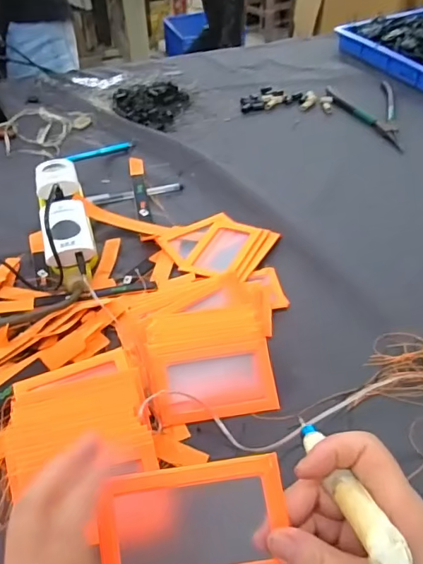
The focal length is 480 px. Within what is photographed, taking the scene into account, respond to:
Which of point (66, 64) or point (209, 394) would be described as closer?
point (209, 394)

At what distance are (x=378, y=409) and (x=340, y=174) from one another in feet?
1.30

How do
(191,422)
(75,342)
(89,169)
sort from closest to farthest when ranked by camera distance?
(191,422)
(75,342)
(89,169)

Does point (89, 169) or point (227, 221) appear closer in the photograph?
point (227, 221)

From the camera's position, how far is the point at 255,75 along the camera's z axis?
0.98m

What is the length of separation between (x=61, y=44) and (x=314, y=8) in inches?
70.09

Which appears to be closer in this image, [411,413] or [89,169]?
[411,413]

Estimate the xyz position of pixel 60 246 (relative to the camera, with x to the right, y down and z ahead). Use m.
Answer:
(-0.164, -0.038, 0.511)

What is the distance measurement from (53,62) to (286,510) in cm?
104.4

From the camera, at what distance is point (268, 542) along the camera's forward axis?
0.819 feet

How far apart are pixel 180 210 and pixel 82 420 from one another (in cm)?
38.2

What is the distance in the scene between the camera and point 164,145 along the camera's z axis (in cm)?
77.7

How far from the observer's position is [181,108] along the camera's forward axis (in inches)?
34.66

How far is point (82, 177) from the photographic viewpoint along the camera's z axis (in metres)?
0.73

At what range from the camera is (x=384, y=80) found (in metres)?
0.92

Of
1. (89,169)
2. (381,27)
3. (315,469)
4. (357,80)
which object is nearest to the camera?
(315,469)

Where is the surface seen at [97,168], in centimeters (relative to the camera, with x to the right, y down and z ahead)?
(-17.7, -17.3, 74.0)

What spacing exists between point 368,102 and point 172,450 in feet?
2.30

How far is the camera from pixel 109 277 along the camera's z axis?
0.56 metres

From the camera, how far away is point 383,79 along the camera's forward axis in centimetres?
92.4

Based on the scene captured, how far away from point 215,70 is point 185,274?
0.60m

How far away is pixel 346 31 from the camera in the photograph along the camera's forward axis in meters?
1.03

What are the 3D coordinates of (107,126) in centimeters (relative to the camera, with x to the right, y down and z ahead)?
(-18.1, -26.5, 83.7)
